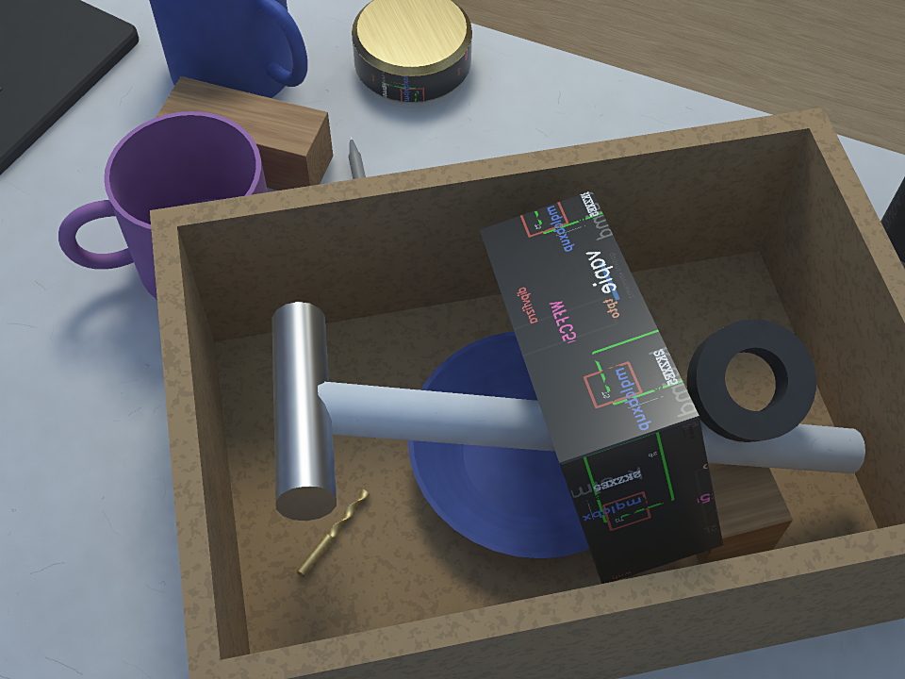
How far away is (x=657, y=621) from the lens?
1.698 feet

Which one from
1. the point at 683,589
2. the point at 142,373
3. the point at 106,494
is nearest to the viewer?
the point at 683,589

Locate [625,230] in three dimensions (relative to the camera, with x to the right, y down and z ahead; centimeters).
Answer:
(10.5, -6.6, 68.6)

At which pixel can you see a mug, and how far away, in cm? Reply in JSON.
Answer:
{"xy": [232, 43], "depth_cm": 74.9}

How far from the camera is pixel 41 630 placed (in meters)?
0.605

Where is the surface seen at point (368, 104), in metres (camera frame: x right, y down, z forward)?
(-0.060, -0.167, 0.805)

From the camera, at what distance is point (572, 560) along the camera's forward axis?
62.5cm

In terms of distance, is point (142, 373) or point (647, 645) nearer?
point (647, 645)

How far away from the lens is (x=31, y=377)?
0.686 meters

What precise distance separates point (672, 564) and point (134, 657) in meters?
0.294

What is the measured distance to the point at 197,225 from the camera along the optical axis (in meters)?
0.600

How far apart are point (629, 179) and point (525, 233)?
0.090 metres

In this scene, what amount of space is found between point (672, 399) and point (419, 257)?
0.727ft

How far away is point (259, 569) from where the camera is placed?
62.1cm

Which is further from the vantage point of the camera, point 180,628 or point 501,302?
point 501,302

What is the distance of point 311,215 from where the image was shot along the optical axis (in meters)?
0.613

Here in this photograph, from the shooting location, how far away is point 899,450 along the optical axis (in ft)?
1.959

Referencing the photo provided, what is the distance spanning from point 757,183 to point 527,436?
9.22 inches

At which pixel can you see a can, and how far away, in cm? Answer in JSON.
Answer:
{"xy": [412, 48], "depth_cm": 78.5}
